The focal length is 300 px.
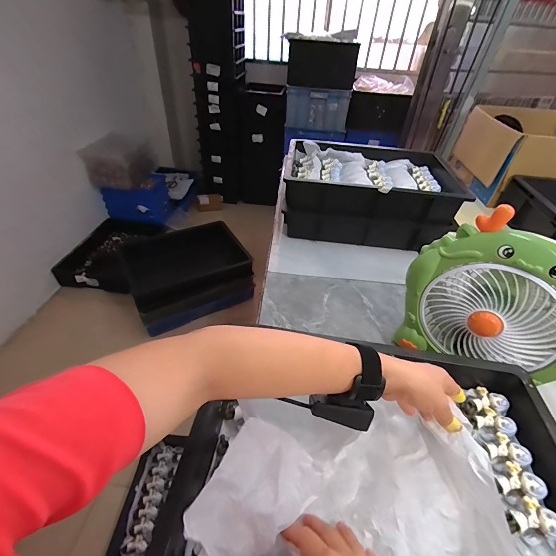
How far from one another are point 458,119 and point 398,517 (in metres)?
1.195

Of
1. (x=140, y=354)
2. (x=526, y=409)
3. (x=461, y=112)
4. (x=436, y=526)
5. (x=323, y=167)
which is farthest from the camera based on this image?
(x=461, y=112)

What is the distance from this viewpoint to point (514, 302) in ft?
1.380

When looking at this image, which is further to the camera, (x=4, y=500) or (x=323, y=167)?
(x=323, y=167)

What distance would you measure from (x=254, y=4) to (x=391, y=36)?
101.9 cm

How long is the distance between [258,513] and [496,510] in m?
0.254

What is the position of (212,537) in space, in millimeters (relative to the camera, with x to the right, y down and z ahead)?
(-58, 231, 267)

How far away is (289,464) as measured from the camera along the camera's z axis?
30.5 centimetres

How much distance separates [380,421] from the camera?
407 millimetres

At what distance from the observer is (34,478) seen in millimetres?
181

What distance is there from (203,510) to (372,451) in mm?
228

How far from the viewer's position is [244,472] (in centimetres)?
29.0

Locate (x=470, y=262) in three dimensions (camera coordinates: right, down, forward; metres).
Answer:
(0.273, -0.022, 0.424)

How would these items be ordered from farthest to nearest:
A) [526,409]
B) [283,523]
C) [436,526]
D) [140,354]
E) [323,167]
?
[323,167] → [526,409] → [436,526] → [283,523] → [140,354]

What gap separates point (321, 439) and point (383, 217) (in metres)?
0.543

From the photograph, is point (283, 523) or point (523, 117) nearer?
point (283, 523)

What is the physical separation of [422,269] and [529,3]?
198.4cm

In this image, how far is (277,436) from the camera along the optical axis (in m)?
0.319

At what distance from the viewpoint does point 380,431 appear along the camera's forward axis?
0.406 metres

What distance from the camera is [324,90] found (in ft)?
6.788

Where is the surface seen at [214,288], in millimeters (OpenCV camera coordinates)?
(-363, 58, 1707)

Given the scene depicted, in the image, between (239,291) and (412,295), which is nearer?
(412,295)

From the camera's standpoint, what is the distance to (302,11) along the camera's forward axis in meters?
2.103
